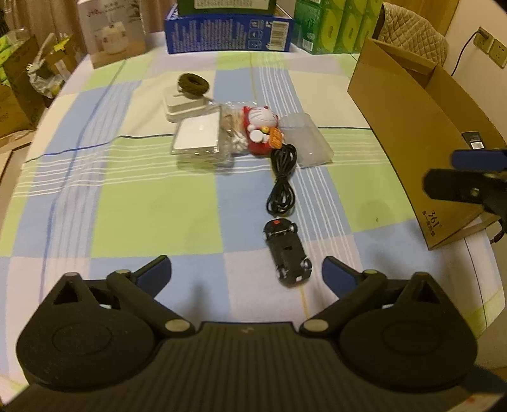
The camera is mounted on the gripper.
To place the cardboard box near 205,32 at the black toy car, which direction across the image would it travel, left or right? Return JSON.
=> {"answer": "right"}
camera-relative depth of the black toy car versus the cardboard box near 205,32: closer or farther? Return JSON.
=> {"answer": "closer"}
With the white box near 111,24 as the reference, is the black toy car to its left or right in the image? Return JSON.
=> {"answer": "right"}
In the picture, does the path from the black toy car to the cardboard box near 205,32 go down or up? Return JSON.
=> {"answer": "up"}
Going by the picture alone, is the white box near 111,24 up or down from the black toy car? One word. Return JSON.
=> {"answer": "up"}
When the white box near 111,24 is moved over to the black toy car, does it end up farther from the camera or closer to it? Return JSON.
=> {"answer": "closer"}
Does the black toy car measure wider than 50 mm? Return JSON.
=> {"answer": false}
